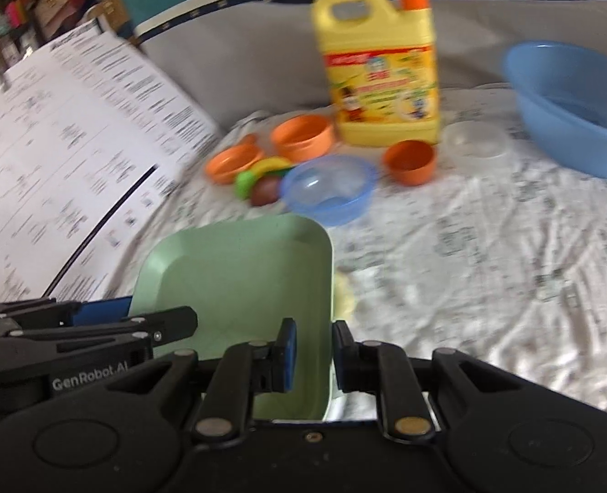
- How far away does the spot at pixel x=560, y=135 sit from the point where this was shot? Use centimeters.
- ~30.2 centimeters
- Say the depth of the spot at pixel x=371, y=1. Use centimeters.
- ~33.0 centimeters
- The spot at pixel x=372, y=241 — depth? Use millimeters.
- ~351 millimeters
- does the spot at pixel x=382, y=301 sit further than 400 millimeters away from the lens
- No
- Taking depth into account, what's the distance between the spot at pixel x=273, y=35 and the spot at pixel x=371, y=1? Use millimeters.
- ~269 millimeters
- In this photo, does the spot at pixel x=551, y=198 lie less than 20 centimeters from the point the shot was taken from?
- No
